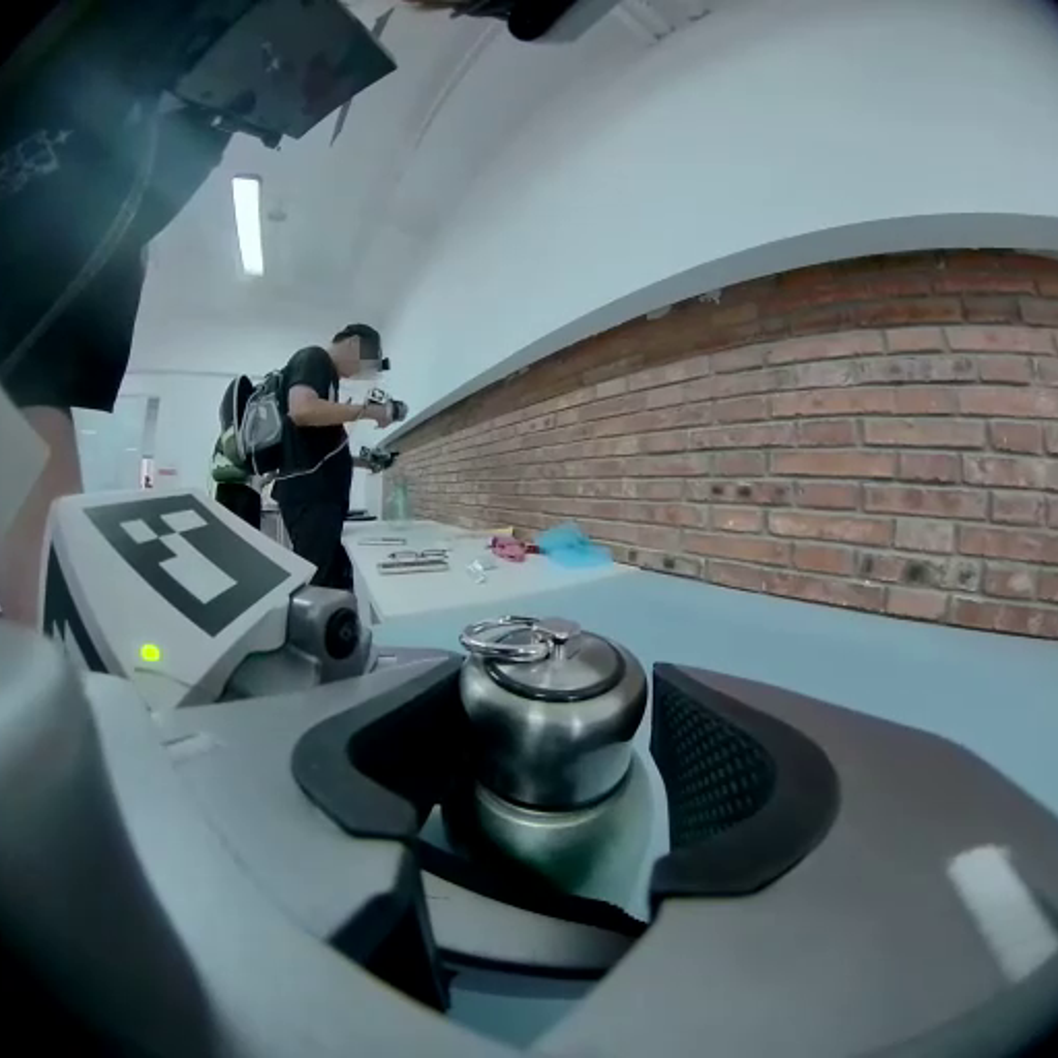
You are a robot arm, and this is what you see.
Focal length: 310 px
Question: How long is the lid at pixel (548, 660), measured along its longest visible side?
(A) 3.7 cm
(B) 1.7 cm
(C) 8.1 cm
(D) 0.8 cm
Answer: (A)

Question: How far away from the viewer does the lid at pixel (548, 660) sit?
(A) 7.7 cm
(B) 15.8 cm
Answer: (A)

